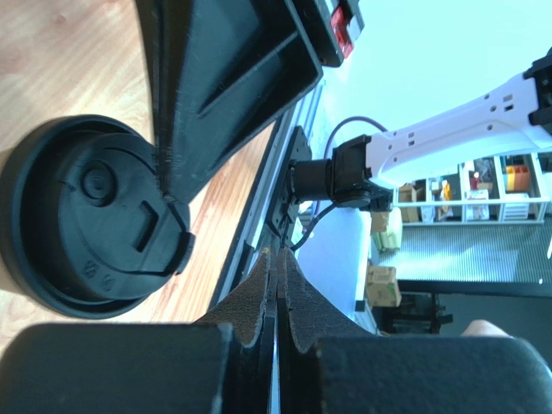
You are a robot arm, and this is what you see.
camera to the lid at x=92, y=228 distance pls 0.143 m
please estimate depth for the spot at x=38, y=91 0.232 m
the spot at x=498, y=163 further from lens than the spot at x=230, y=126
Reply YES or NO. YES
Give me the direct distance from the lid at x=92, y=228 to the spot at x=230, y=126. 0.067 m
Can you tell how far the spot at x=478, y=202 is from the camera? 4.122 m
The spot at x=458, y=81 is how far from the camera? 0.704 m
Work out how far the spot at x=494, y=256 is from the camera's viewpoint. 4.028 m
